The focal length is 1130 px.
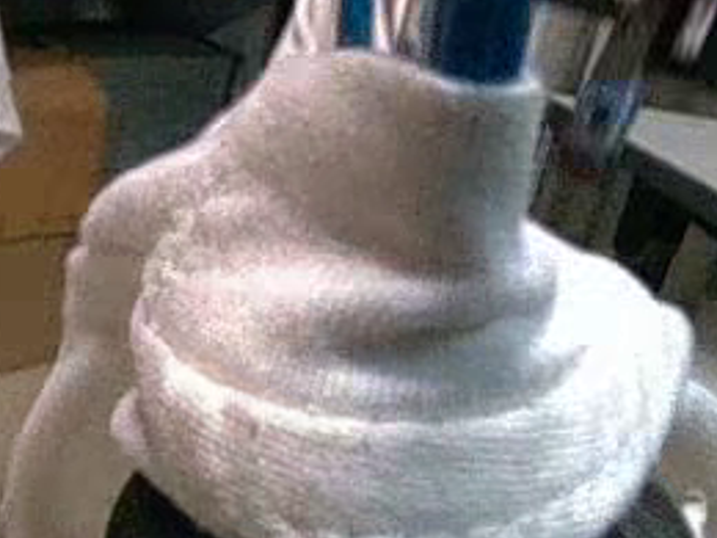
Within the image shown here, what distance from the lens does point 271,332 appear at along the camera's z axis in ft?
0.203

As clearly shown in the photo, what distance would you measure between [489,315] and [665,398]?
0.042ft

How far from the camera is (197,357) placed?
6.3cm

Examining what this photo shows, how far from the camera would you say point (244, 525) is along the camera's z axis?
0.061 metres

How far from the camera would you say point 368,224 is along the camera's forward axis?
6.3 cm

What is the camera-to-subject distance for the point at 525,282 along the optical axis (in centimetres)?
6.4

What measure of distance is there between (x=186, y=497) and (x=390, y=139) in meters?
0.023

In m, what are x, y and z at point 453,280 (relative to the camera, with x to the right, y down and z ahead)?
(0.005, 0.001, 0.063)

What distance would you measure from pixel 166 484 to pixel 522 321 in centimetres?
2.2

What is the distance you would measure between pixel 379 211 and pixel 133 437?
20 mm

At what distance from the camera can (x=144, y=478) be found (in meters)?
0.067

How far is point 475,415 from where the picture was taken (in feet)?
0.202

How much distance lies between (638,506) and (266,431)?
24mm

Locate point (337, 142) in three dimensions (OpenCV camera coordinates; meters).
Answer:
(-0.001, -0.007, 0.062)

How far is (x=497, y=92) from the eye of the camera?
0.203 ft

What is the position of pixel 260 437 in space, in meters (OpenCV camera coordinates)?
(-0.005, 0.009, 0.060)

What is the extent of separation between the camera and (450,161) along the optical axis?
0.061 metres
